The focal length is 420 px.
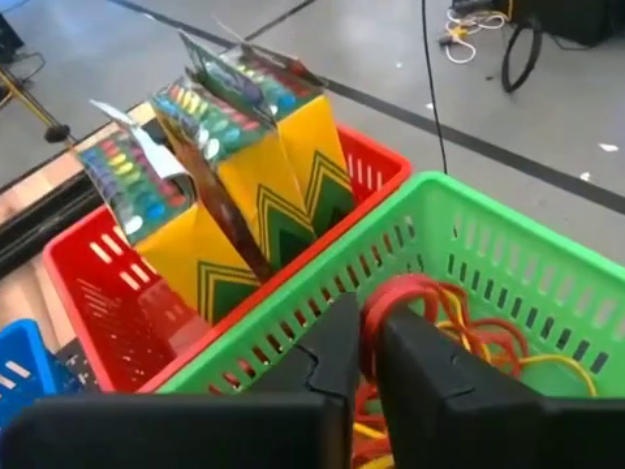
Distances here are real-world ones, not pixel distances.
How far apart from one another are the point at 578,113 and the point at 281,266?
1826mm

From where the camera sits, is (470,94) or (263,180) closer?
(263,180)

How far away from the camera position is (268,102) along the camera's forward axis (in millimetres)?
156

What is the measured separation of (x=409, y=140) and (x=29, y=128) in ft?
7.786

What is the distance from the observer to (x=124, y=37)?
3346 millimetres

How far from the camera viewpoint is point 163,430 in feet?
0.113

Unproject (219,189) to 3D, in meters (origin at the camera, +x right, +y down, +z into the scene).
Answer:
(-0.034, -0.016, 0.156)

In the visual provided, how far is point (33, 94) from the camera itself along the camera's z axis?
10.001 ft

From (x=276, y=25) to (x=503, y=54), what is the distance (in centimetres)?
151.9

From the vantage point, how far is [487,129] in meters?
1.670

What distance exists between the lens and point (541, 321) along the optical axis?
16.7 cm

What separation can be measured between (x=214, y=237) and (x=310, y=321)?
52mm

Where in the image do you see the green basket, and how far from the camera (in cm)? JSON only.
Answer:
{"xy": [595, 293], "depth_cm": 13.9}

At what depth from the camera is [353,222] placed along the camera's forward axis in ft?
0.563

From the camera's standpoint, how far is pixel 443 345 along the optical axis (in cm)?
7.4

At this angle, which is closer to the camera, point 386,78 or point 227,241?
point 227,241

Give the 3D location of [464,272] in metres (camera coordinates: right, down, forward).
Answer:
(0.071, 0.018, 0.194)

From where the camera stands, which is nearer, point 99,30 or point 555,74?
point 555,74
